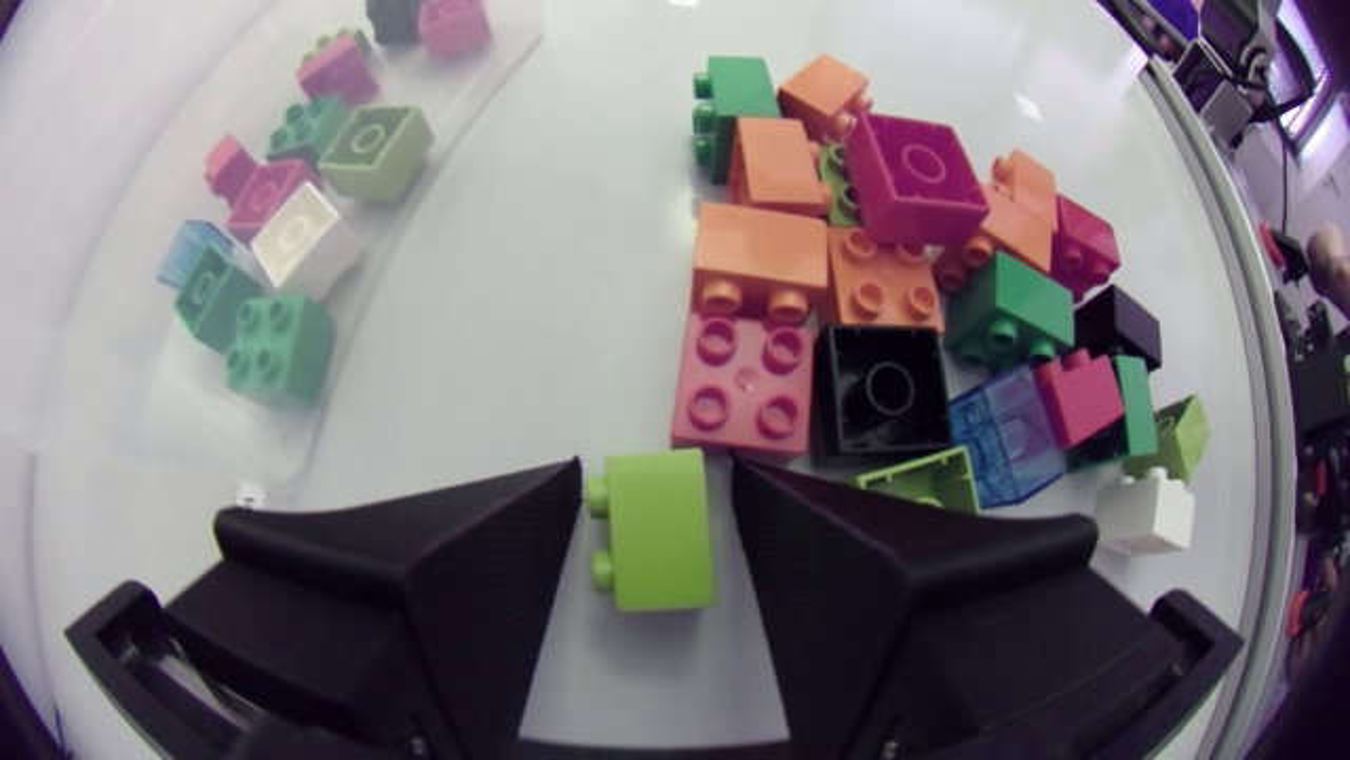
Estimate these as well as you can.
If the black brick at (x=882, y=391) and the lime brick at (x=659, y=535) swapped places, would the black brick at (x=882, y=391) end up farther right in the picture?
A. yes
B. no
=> B
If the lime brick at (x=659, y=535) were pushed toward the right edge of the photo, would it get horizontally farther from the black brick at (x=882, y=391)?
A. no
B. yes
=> A
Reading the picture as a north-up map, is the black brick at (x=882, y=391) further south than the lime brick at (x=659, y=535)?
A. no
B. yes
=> A
